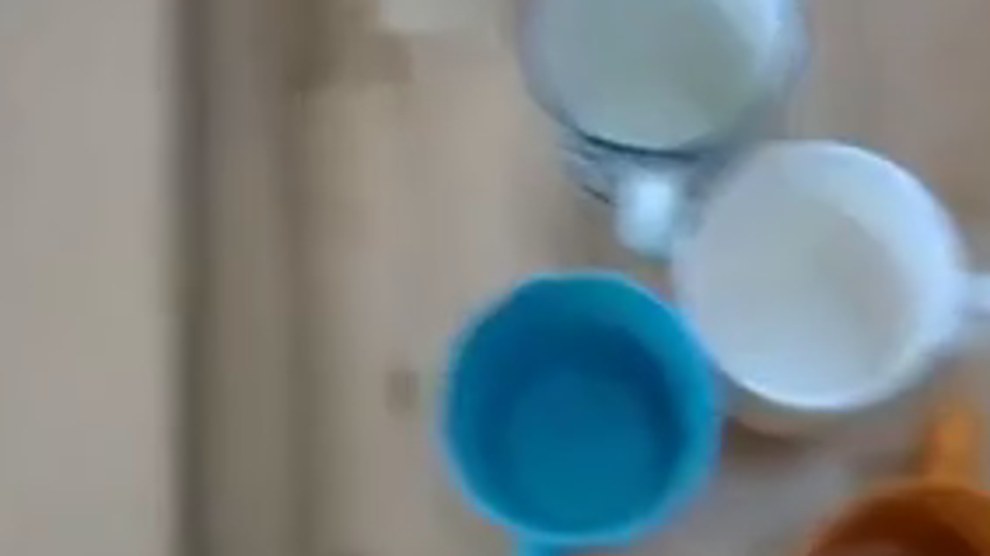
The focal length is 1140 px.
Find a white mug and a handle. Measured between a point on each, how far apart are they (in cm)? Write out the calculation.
White mug: at (662, 43), depth ≈ 36.7 cm
Handle: at (648, 194), depth ≈ 35.8 cm
Offset across the image ≈ 5.2 cm
Depth offset = 36.7 − 35.8 = 0.9 cm
Distance = √(offset across the image² + depth offset²) = √(5.2² + 0.9²) = 5.3 cm
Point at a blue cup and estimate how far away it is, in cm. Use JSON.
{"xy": [578, 393], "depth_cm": 44.1}
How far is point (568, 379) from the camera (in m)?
0.441
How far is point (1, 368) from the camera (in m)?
0.432
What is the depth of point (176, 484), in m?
0.420
